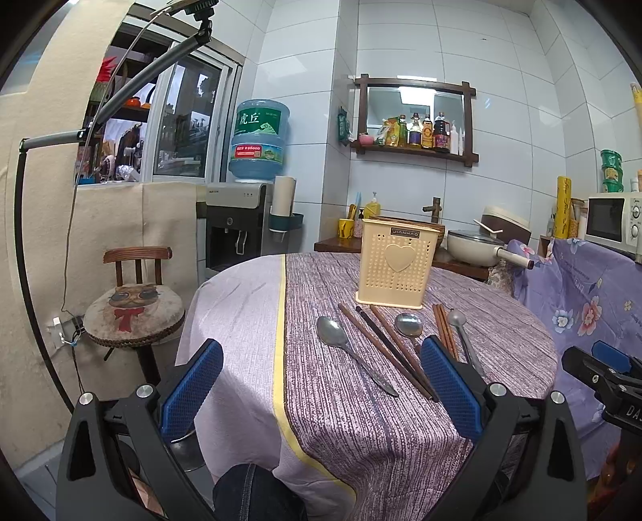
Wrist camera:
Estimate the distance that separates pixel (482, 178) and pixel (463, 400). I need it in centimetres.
Best guess: 151.3 cm.
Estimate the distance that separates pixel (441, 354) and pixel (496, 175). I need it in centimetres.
Best guess: 152.7 cm.
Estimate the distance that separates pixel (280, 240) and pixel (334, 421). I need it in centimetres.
Best guess: 92.5 cm.
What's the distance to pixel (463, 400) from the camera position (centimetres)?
Estimated at 6.7 cm.
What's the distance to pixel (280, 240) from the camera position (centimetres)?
The depth is 105.2 cm.
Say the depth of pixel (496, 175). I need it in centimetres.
About 110.6 cm.
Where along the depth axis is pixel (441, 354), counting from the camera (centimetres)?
I'd estimate 9.2 cm.
